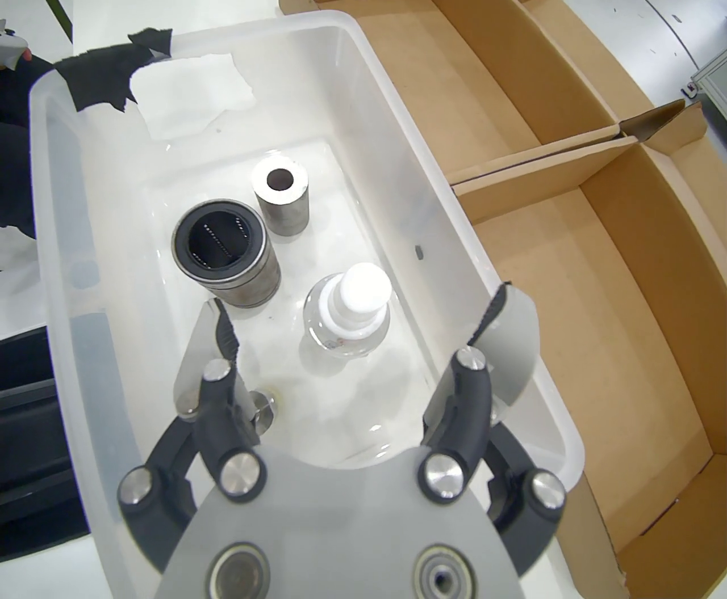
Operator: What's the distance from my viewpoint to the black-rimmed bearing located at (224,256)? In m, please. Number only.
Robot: 0.186
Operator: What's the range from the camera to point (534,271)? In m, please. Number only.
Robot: 0.245
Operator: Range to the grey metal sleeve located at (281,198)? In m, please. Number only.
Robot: 0.181
